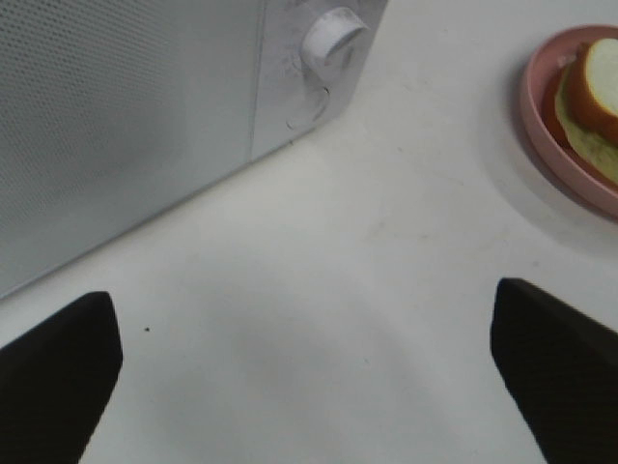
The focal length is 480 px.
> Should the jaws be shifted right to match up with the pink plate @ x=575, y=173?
Yes.
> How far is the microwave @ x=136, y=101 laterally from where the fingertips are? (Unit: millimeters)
Left 75 millimeters.
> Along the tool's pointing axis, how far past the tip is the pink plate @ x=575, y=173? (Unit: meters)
0.234 meters.
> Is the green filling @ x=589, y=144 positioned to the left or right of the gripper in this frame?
Right.
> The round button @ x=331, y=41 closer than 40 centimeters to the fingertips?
Yes.
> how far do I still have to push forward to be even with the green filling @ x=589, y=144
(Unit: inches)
9.9 inches.
